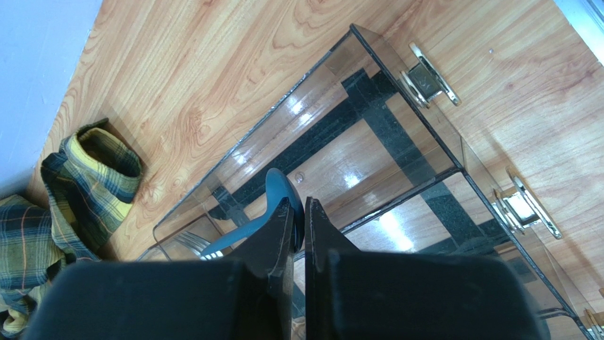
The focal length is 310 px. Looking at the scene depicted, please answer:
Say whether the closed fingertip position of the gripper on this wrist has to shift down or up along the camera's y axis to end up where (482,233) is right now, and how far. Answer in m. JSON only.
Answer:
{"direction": "down", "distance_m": 0.025}

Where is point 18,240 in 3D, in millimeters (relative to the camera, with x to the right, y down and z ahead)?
(-372, 95, 400)

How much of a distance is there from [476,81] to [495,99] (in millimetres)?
15

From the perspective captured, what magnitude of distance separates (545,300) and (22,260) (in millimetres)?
549

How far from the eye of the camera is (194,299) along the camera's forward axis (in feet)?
0.104

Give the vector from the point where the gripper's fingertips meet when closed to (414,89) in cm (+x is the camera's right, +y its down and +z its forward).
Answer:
(5.8, -5.6, -0.1)

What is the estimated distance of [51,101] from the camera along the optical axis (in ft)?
1.132

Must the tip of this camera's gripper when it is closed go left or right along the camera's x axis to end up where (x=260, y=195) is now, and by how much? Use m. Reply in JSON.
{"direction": "left", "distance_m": 0.032}

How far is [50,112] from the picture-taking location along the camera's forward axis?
35.9cm

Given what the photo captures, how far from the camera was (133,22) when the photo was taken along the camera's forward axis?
271 millimetres

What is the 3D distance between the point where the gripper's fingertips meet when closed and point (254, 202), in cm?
13.2

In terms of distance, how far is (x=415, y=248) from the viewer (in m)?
0.222

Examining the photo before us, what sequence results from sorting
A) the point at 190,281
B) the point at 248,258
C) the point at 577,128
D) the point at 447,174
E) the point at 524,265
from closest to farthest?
the point at 190,281
the point at 248,258
the point at 447,174
the point at 577,128
the point at 524,265

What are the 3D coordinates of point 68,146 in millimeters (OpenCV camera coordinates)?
(-237, -24, 311)

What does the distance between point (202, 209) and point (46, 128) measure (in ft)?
0.829

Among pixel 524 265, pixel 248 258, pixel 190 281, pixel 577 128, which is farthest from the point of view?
pixel 524 265

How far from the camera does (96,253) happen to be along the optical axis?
431 mm

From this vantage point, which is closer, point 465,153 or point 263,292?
point 263,292

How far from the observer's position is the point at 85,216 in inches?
15.75

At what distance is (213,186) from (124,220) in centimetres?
16.9

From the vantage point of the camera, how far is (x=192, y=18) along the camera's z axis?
243mm

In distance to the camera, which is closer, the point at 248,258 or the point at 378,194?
the point at 248,258

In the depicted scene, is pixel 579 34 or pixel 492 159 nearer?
pixel 579 34

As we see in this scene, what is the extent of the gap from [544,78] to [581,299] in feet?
0.433

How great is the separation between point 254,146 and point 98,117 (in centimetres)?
20.7

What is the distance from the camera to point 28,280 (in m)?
0.395

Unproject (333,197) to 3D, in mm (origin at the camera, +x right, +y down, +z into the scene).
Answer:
(28, 22, 238)
